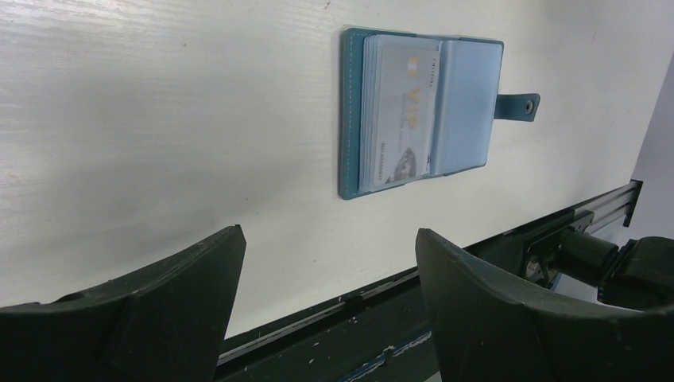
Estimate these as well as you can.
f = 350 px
Which is nearer to the fingers' tips: the card holder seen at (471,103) or the silvery credit card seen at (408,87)?
(A) the silvery credit card
(B) the card holder
(A)
